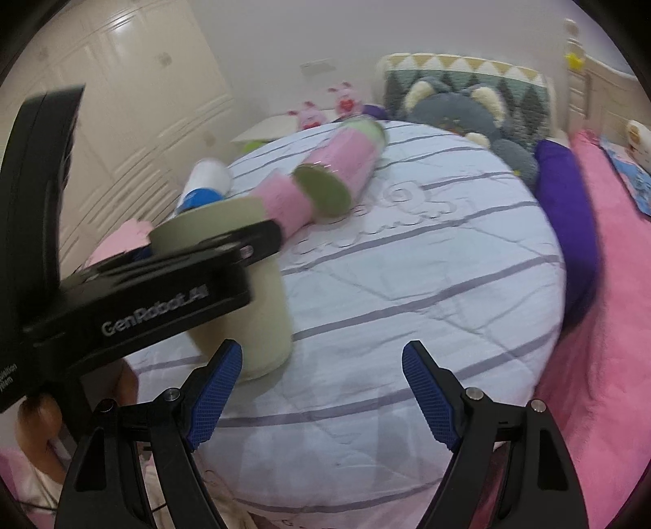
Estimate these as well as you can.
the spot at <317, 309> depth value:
19 cm.
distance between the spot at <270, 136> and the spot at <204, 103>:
83 cm.
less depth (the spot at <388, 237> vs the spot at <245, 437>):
The spot at <245, 437>.
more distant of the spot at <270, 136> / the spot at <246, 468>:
The spot at <270, 136>.
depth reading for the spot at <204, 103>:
143 cm.
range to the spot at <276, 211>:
22 cm.
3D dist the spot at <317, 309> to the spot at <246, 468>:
13 cm.
